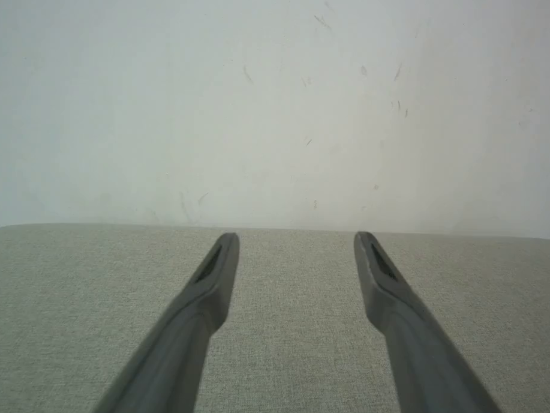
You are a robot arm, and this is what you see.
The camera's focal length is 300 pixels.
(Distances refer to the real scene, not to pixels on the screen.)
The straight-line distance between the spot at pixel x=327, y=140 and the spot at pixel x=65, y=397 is forty-nine centimetres.
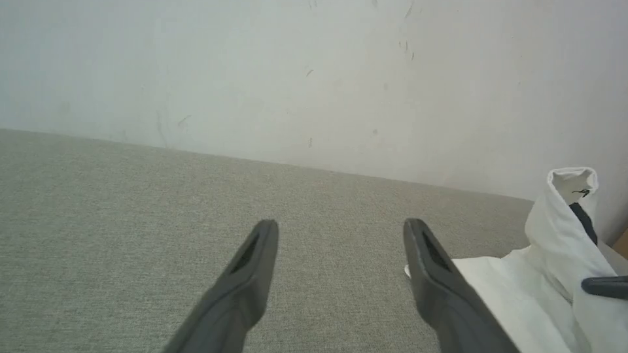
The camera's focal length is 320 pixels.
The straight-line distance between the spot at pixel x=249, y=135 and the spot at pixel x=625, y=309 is fifty-seven centimetres.
